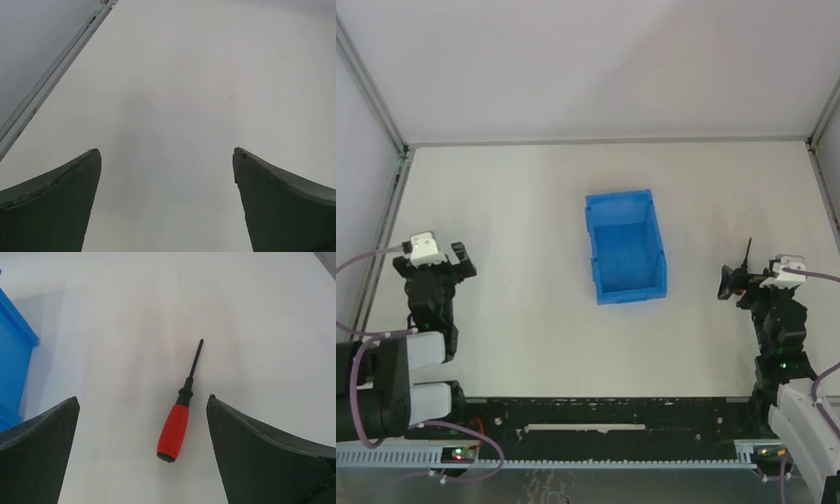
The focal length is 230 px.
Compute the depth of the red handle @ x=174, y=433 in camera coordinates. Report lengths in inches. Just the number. 8.7
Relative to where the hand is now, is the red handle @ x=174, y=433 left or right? right
